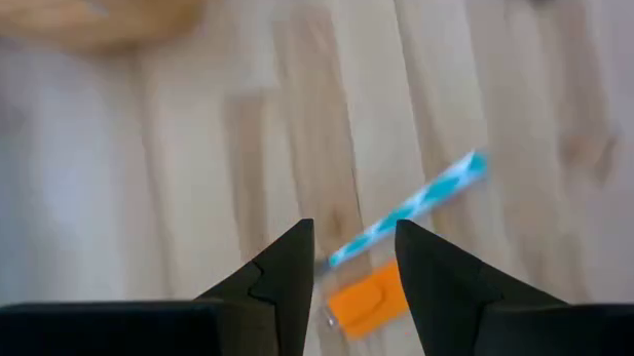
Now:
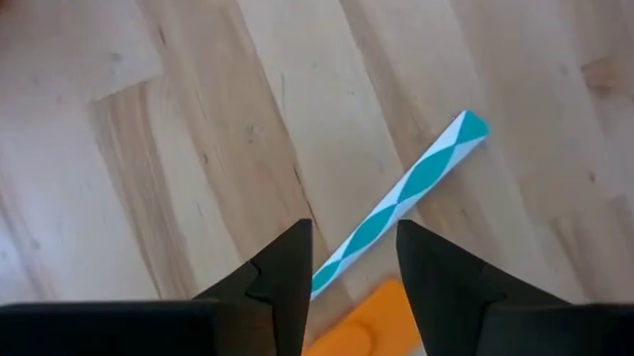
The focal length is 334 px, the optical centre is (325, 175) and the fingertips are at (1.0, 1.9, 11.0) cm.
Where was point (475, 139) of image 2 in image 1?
[477, 170]
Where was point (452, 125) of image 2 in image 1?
[463, 159]
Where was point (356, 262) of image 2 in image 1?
[381, 239]
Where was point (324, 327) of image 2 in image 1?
[351, 281]
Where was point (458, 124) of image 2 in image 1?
[468, 159]
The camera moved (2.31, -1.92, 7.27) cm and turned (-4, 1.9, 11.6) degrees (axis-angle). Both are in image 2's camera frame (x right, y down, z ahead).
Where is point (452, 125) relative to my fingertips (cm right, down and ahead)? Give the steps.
Match in image 1: (463, 159)
Lens distortion: small, but there's too little parallax to triangulate reliably
Depth: about 14.6 cm
Right of the camera = (x - centre x) * depth / focal length = (452 - 325) * 14.6 / 334 = 5.6 cm
Down from the camera = (y - centre y) * depth / focal length = (125 - 175) * 14.6 / 334 = -2.2 cm
Offset = (right, down, depth) - fingertips = (5.6, -2.2, 14.6) - (1.0, 1.9, 11.0) = (4.6, -4.1, 3.6) cm
Between the fingers? no
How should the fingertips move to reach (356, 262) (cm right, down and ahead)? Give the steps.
Match in image 1: (381, 239)
Lens distortion: small
Without the rotation = (381, 239) rotated by (4, -1.9, -11.6) degrees = (378, 204)
Parallax in y = 204 - 262 = -58 px
Pixels from centre = 204 - 175 = 29 px
Depth = (focal length * move down - pixels from centre * move ahead) / parallax = (334 * (-1.92) - 29 * 7.27) / (-58) = (-641.28 - 210.83) / (-58) = -852.11 / (-58) = 14.7 cm
Right of the camera = (x - centre x) * depth / focal length = (356 - 325) * 14.7 / 334 = 1.4 cm
Down from the camera = (y - centre y) * depth / focal length = (262 - 175) * 14.7 / 334 = 3.8 cm
Offset = (right, down, depth) - fingertips = (1.4, 3.8, 14.7) - (1.0, 1.9, 11.0) = (0.4, 1.9, 3.7) cm
Between the fingers? no
